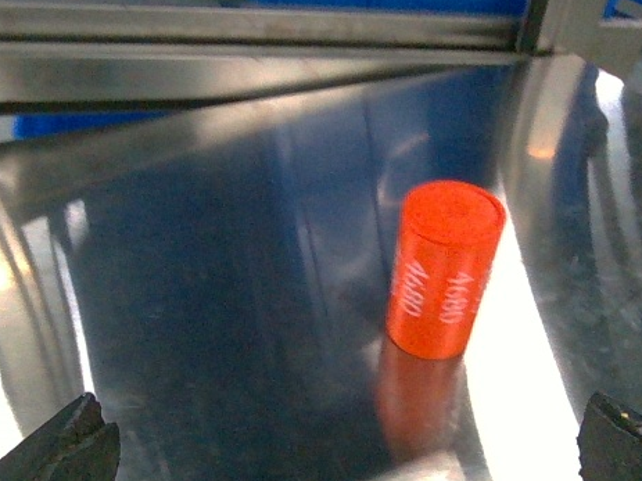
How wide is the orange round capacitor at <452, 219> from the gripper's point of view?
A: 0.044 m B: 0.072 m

A

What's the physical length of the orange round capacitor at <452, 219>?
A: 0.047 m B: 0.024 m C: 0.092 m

C

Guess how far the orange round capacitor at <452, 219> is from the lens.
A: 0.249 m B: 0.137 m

A

